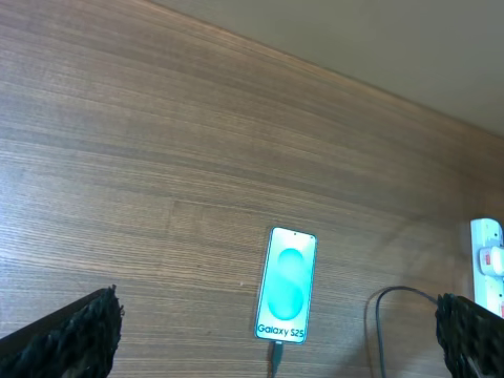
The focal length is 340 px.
From the viewpoint of this photo, the phone is 45.2 cm away.
The estimated length of the phone is 14.4 cm.
To grasp the phone, the gripper must open about 7.0 cm.
